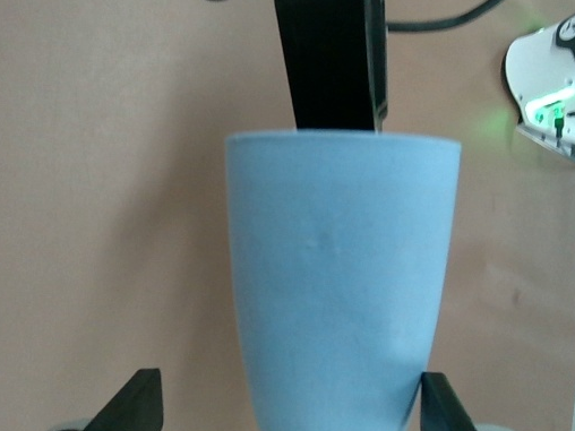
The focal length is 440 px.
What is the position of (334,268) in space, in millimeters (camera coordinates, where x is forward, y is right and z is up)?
(123, 13, -15)

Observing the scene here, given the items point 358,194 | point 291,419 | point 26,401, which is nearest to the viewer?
point 358,194

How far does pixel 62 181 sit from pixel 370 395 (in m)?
0.410

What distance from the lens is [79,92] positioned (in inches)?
18.43

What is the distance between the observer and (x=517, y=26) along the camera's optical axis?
2.478ft

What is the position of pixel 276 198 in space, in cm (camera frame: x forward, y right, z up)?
(12.4, -0.3, 0.5)

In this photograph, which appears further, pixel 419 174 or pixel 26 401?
pixel 26 401

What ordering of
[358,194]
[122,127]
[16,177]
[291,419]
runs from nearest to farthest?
[358,194], [291,419], [16,177], [122,127]

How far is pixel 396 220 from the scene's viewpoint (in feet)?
0.394

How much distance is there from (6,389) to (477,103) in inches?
27.83

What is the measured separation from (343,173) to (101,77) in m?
0.440

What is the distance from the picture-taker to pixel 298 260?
4.94 inches

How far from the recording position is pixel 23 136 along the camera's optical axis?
44.2cm

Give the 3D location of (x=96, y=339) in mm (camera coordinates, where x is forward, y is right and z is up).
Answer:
(434, -185, -121)

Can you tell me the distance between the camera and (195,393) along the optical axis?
45.9 cm

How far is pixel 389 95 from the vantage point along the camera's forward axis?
2.036ft

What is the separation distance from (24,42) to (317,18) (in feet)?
1.391

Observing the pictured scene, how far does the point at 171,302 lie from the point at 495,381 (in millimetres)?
475

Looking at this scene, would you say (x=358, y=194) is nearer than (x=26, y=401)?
Yes

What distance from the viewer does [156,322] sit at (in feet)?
1.497

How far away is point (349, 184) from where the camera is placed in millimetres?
116

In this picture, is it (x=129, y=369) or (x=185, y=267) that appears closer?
(x=129, y=369)

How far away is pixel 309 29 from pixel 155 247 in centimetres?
36.4
